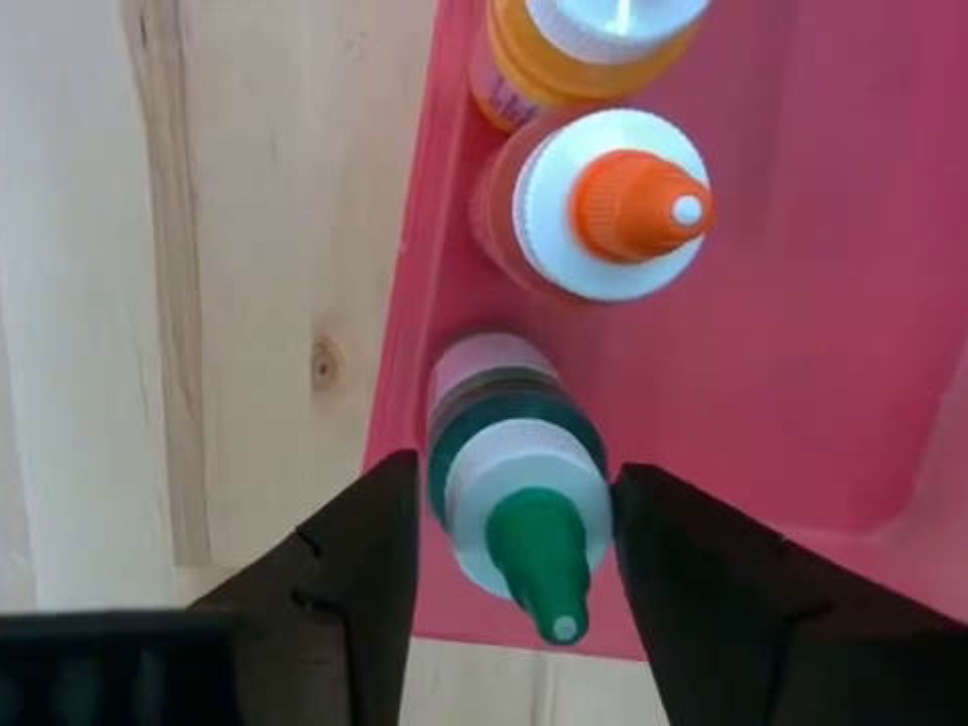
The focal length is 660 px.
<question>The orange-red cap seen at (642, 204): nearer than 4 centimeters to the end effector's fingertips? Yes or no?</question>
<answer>no</answer>
